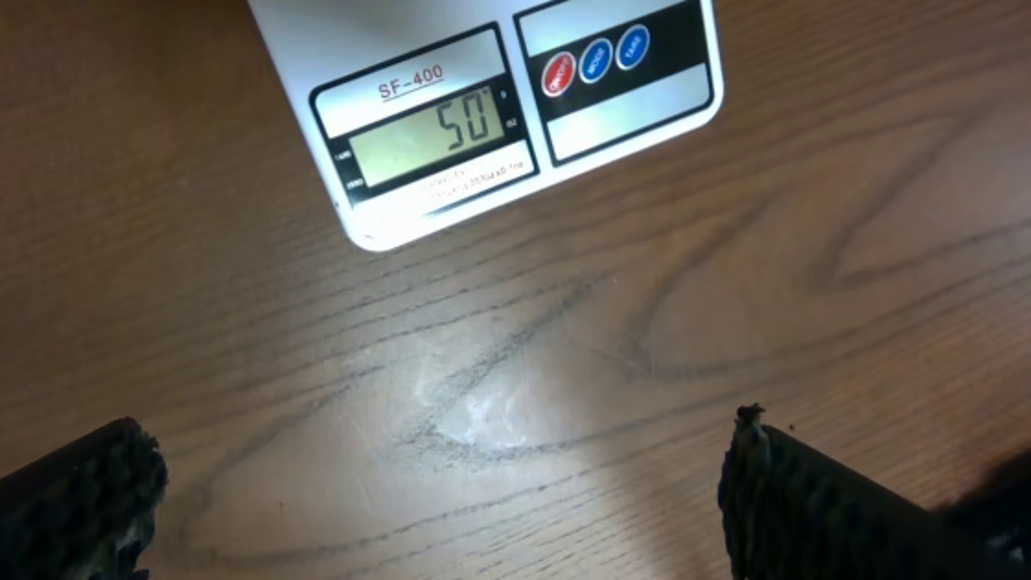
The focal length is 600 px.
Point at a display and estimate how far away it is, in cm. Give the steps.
Position in the image: (455, 126)
Edge pixels: (358, 162), (496, 110)
Size in the image = sqrt((496 - 358)^2 + (162 - 110)^2) = 147 px
True size ≈ 5.1 cm
Depth = focal length * true size / size in the image = 600 * 5.1 / 147 = 20.8 cm
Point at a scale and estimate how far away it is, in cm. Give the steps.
Position in the image: (485, 81)
Edge pixels: (287, 94), (721, 69)
Size in the image = sqrt((721 - 287)^2 + (94 - 69)^2) = 435 px
True size ≈ 15.6 cm
Depth = focal length * true size / size in the image = 600 * 15.6 / 435 = 21.5 cm
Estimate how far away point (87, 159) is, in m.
0.207
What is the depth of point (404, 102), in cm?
20.1
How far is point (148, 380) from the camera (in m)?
0.227
